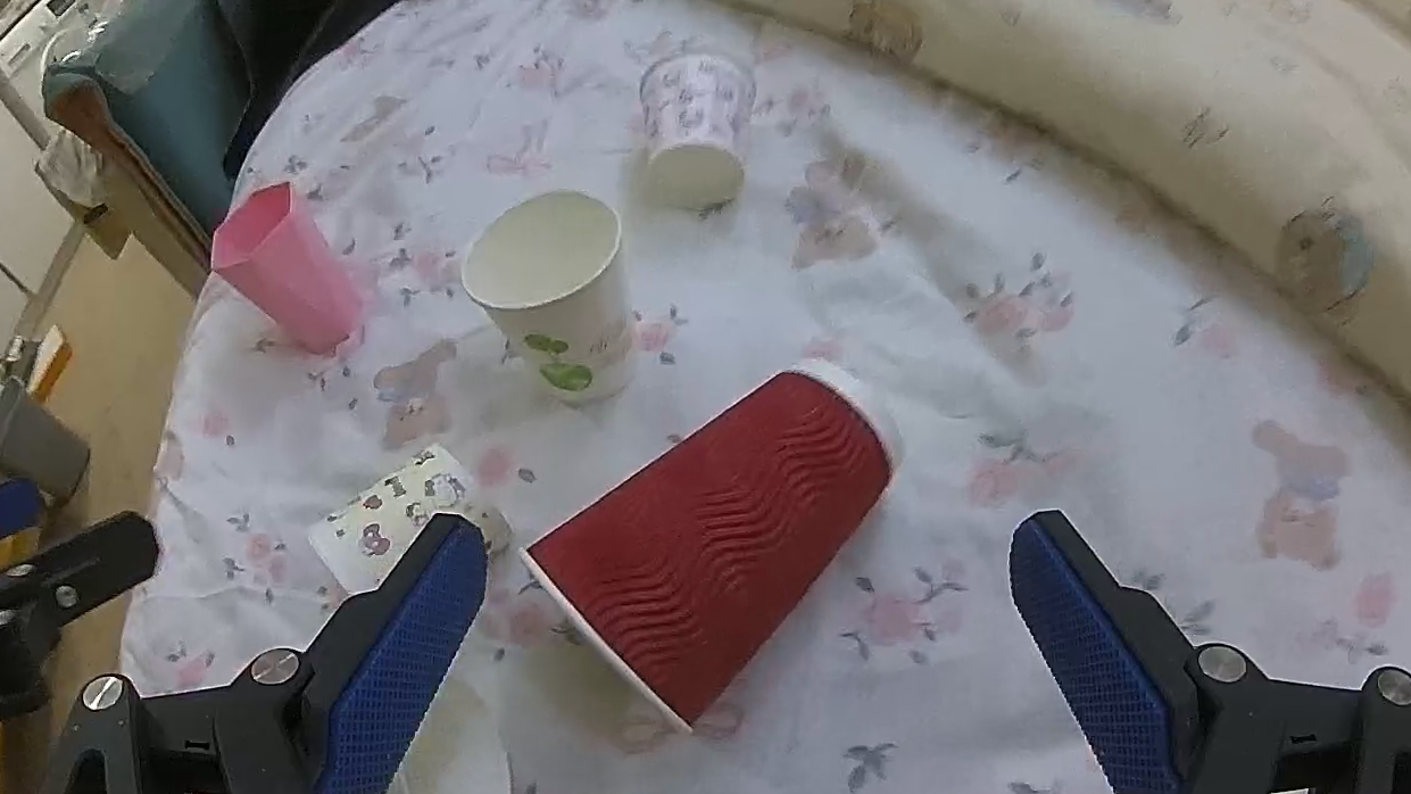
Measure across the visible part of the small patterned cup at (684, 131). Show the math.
Physical size: about 5.4 cm
Endpoints: (646, 131), (747, 131)
Size in the image = 747 - 646 = 101 px
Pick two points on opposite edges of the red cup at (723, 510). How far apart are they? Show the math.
Physical size: about 6.6 cm
Endpoints: (664, 453), (806, 590)
Size in the image = sqrt((806 - 664)^2 + (590 - 453)^2) = 197 px
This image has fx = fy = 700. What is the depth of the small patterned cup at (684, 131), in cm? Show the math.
Distance from the camera = focal length * physical size / size in the image = 700 * 5.4 / 101 = 37.4 cm
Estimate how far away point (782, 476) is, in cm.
22.3
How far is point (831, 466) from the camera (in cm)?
23.0
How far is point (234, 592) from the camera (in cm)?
27.7
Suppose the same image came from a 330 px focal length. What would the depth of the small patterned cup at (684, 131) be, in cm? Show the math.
Distance from the camera = focal length * physical size / size in the image = 330 * 5.4 / 101 = 17.6 cm
